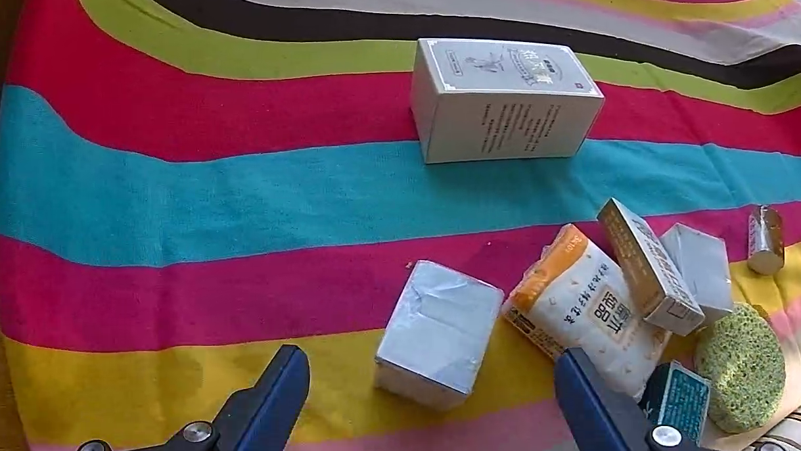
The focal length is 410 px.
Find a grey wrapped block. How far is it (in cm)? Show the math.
Pixel: (437, 341)
Opposite edges: (389, 319), (484, 354)
Apparent span = sqrt((484 - 389)**2 + (354 - 319)**2) = 101 px
Physical span ~ 3.3 cm
Depth = focal length * physical span / apparent span = 410 * 3.3 / 101 = 13.4 cm
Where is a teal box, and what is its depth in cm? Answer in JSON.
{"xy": [680, 400], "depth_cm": 14.4}
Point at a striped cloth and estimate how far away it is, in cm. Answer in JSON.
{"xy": [188, 157], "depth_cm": 19.6}
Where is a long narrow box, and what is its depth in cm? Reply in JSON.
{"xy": [647, 268], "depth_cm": 15.6}
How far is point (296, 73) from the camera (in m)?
0.243
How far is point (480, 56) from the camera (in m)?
0.196
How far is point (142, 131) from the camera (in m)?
0.179
